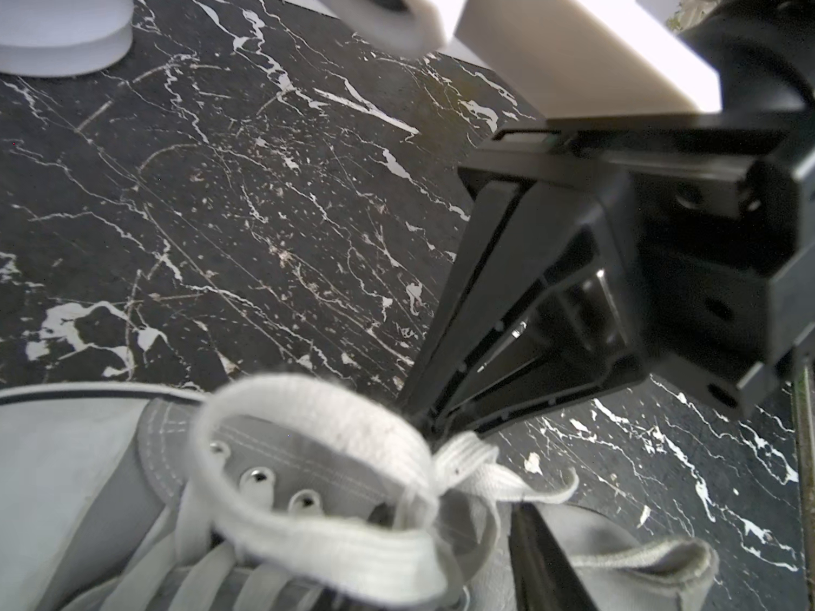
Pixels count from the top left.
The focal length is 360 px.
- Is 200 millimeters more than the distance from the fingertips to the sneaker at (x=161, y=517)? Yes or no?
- yes
